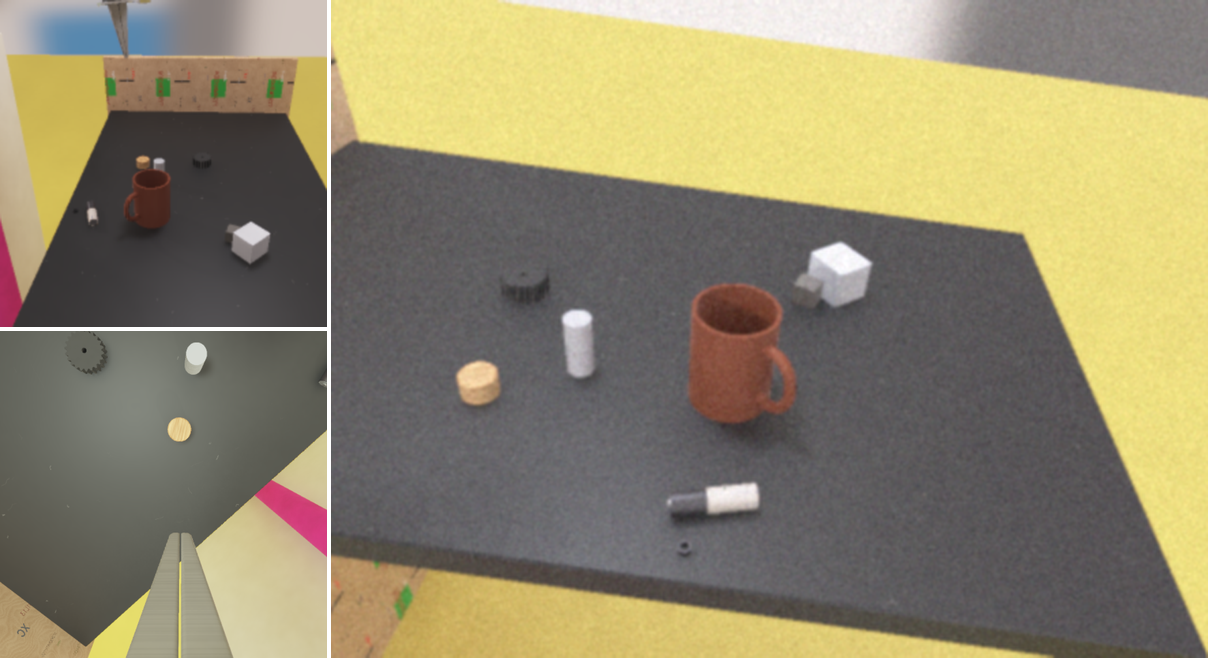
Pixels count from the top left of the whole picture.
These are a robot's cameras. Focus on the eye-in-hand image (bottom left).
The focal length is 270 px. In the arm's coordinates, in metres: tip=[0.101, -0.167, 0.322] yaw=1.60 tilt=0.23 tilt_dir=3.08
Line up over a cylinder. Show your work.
Cylinder: at (179, 429)
Going straight down, the gripper lands at: (176, 464)
Offset right in the image ≈ 0.003 m
Offset up in the image ≈ 0.050 m
Image right, in the arm's axes = (cos(yaw), sin(yaw)) = (cos(1.60), sin(1.60)) = (-0.029, 1.000)
Image up, in the arm's axes = (-sin(yaw), cos(yaw)) = (-1.000, -0.029)
Move = offset right × image right + offset up × image up = 0.003 × (-0.029, 1.000) + 0.050 × (-1.000, -0.029) = (-0.050, 0.002) m
Target = tip + move = (0.101, -0.167) + (-0.050, 0.002) = (0.051, -0.165) m
Length of the move = √((-0.050)² + 0.002²) = 0.050 m
Lined up before the move (within 0.02 m)? 0.050 ≥ 0.02, so no
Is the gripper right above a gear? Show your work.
Gear: at (86, 351)
Going straight down, the gripper lands at: (176, 464)
Offset right in the image ≈ -0.117 m
Offset up in the image ≈ 0.146 m
Image right, in the arm's axes = (cos(yaw), sin(yaw)) = (cos(1.60), sin(1.60)) = (-0.029, 1.000)
Image up, in the arm's axes = (-sin(yaw), cos(yaw)) = (-1.000, -0.029)
Move = offset right × image right + offset up × image up = -0.117 × (-0.029, 1.000) + 0.146 × (-1.000, -0.029) = (-0.143, -0.121) m
Target = tip + move = (0.101, -0.167) + (-0.143, -0.121) = (-0.042, -0.288) m
Length of the move = √((-0.143)² + (-0.121)²) = 0.187 m
Lined up (within 0.02 m)? 0.187 ≥ 0.02, so no
